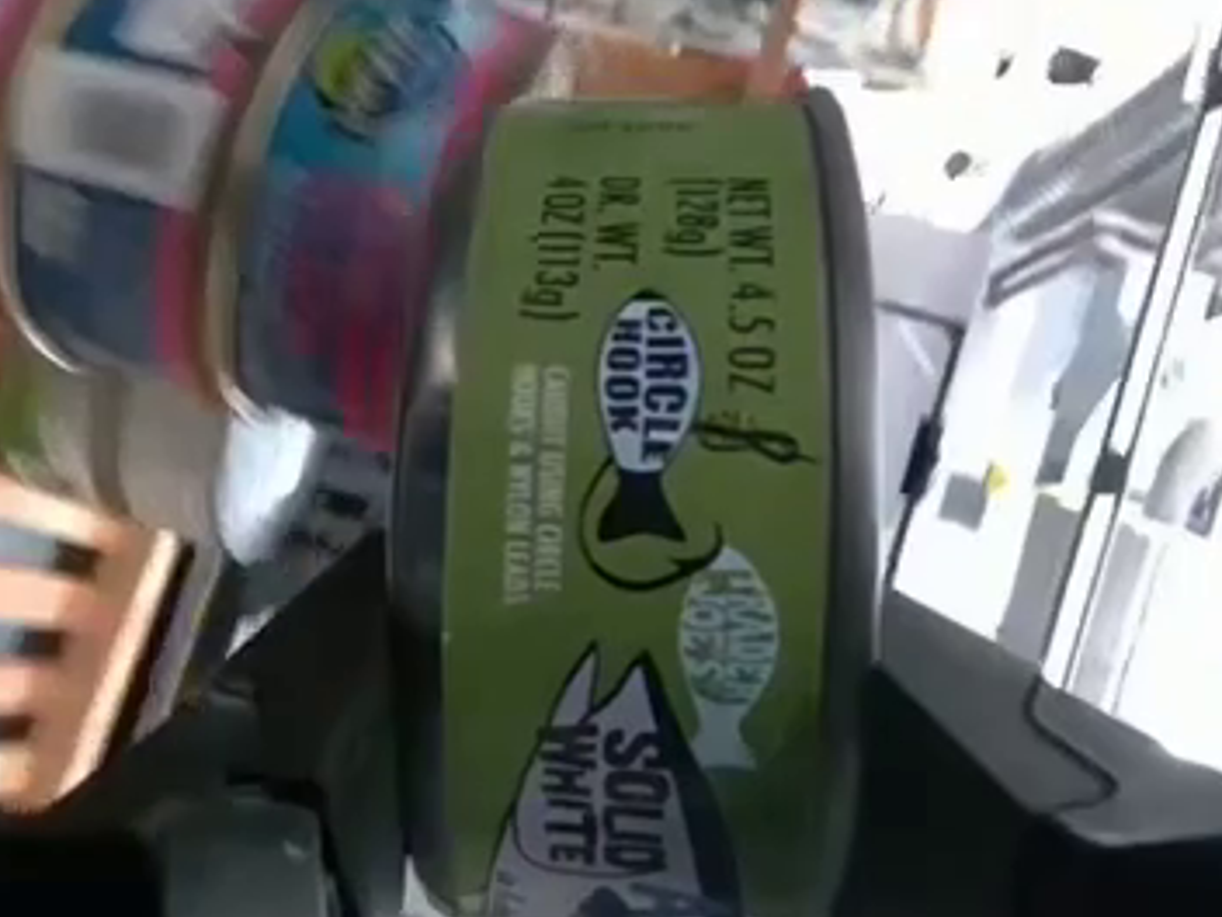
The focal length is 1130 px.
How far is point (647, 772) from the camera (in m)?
0.082
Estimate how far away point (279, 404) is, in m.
0.201
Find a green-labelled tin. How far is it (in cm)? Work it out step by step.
Location: (633, 505)
Endpoints: (394, 529), (873, 529)
Size in the image = 873 − 394 = 479 px
True size ≈ 3.4 cm
Depth = focal length × true size ÷ size in the image = 1130 × 3.4 ÷ 479 = 8.0 cm
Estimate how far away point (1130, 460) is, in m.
3.371
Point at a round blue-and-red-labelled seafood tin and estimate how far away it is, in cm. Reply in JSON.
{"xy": [154, 43], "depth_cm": 18.7}
